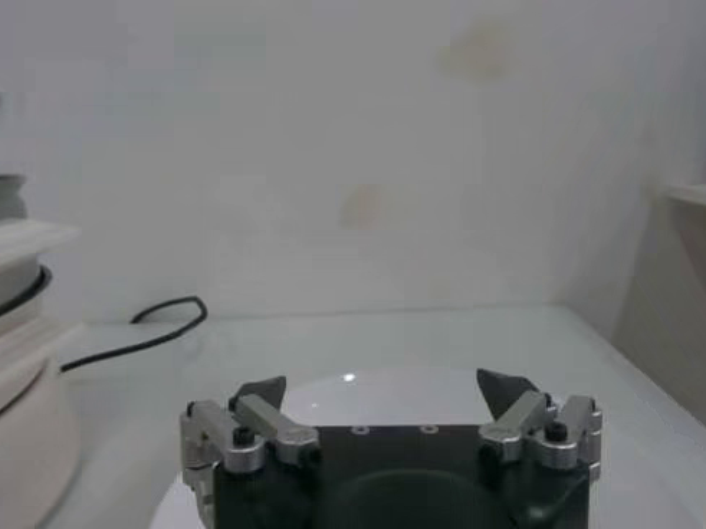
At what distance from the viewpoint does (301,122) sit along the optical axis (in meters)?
0.565

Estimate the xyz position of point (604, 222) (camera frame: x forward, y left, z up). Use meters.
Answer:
(0.599, -0.323, 0.054)

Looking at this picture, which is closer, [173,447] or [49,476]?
[49,476]

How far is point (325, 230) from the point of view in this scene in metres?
0.603

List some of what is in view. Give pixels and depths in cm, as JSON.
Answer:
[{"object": "plate", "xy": [373, 385], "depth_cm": 41.3}]

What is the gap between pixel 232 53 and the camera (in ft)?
1.782

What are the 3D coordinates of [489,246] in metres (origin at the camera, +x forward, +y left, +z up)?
(0.608, -0.176, 0.023)

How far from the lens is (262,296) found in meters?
0.629

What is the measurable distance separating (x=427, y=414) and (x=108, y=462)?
0.260 meters

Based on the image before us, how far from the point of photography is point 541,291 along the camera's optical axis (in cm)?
62.6

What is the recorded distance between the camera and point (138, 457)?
37.8 centimetres

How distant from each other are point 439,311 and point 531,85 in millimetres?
297

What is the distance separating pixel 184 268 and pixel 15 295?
1.062 feet

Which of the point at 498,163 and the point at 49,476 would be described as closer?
the point at 49,476

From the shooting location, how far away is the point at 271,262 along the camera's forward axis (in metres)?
0.615

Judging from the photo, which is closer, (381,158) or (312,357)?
(312,357)

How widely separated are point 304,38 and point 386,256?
27.4 cm

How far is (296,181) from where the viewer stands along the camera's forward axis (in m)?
0.585
